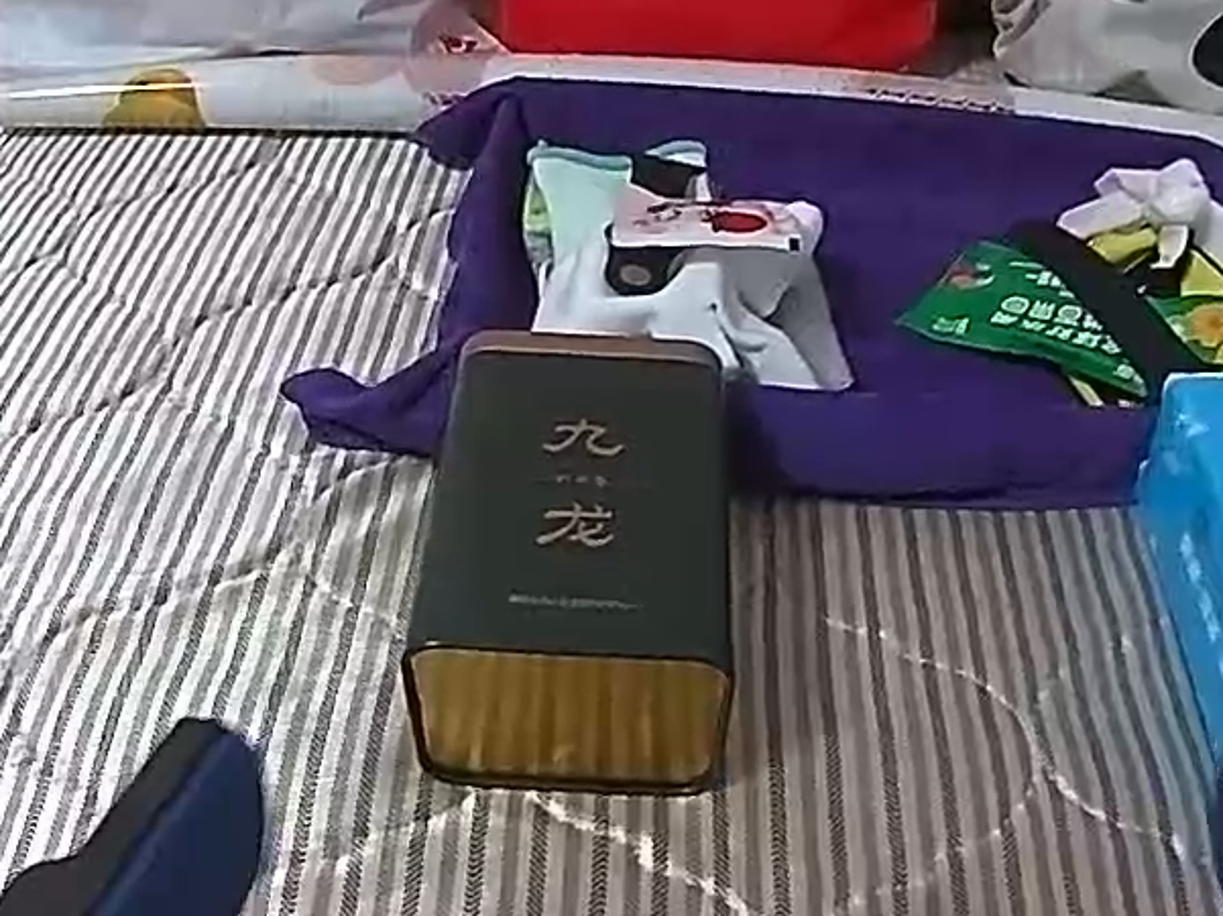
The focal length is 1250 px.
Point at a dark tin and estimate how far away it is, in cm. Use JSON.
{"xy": [578, 566], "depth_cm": 30.6}
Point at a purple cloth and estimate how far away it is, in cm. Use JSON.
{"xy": [882, 444], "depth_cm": 40.3}
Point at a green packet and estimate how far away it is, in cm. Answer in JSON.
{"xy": [1014, 312], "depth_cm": 47.6}
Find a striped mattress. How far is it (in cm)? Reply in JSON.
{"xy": [149, 605], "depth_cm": 35.7}
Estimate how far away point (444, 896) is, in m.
0.30
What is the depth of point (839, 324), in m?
0.48
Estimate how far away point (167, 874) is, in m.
0.09
